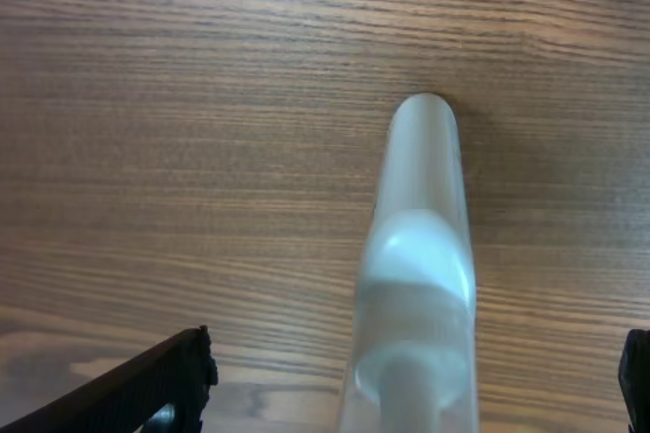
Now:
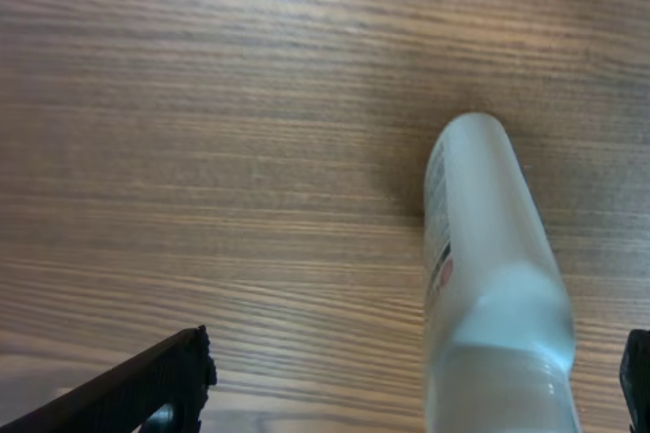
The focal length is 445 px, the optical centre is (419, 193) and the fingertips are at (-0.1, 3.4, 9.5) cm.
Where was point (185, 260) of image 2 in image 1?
[176, 239]
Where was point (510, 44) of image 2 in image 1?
[450, 29]
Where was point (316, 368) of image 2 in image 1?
[303, 340]
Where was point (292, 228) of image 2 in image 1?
[270, 207]
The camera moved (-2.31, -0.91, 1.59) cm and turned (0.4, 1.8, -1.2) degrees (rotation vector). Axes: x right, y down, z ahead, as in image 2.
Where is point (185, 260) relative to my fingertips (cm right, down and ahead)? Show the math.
In image 1: (176, 239)
Lens distortion: small
With the camera's turn undone = (176, 239) rotated by (-0.4, -1.8, 1.2) degrees = (156, 238)
Disparity in x = 156 - 185 = -29 px
Pixels from centre = 156 - 419 = -263 px
Depth = (focal length · move right - pixels from centre · move ahead) / disparity = (445 · (-2.31) - (-263) · 1.59) / (-29) = (-1027.95 - (-418.17)) / (-29) = -609.78 / (-29) = 21.0 cm
Right of the camera = (x - centre x) · depth / focal length = (185 - 419) · 21.0 / 445 = -11.0 cm
Down from the camera = (y - centre y) · depth / focal length = (260 - 193) · 21.0 / 445 = 3.2 cm
Offset = (right, down, depth) - fingertips = (-11.0, 3.2, 21.0) - (-0.1, 3.4, 9.5) = (-10.9, -0.2, 11.5) cm
Between the fingers? no
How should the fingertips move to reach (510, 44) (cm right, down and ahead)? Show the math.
In image 1: (450, 29)
Lens distortion: small
With the camera's turn undone = (450, 29) rotated by (-0.4, -1.8, 1.2) degrees = (439, 33)
Disparity in x = 439 - 510 = -71 px
Pixels from centre = 439 - 419 = 20 px
Depth = (focal length · move right - pixels from centre · move ahead) / disparity = (445 · (-2.31) - 20 · 1.59) / (-71) = (-1027.95 - 31.8) / (-71) = -1059.75 / (-71) = 14.9 cm
Right of the camera = (x - centre x) · depth / focal length = (510 - 419) · 14.9 / 445 = 3.0 cm
Down from the camera = (y - centre y) · depth / focal length = (44 - 193) · 14.9 / 445 = -5.0 cm
Offset = (right, down, depth) - fingertips = (3.0, -5.0, 14.9) - (-0.1, 3.4, 9.5) = (3.1, -8.4, 5.4) cm
Between the fingers? no
